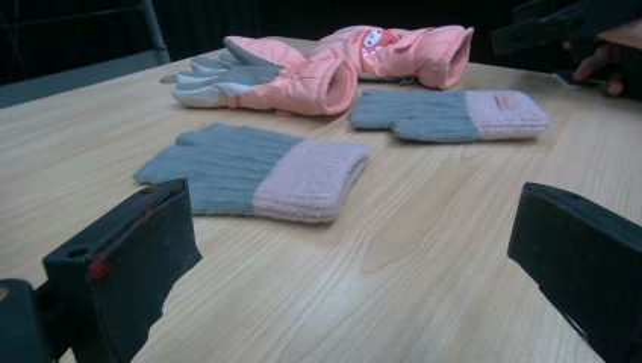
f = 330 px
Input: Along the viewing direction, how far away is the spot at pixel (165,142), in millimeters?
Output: 290 millimeters
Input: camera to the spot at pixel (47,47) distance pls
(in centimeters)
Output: 127 centimeters
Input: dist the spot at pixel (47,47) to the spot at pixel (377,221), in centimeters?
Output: 163 centimeters
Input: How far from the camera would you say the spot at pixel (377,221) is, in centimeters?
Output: 19 centimeters
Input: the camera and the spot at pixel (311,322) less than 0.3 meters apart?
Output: Yes
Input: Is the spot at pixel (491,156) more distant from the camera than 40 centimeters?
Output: No
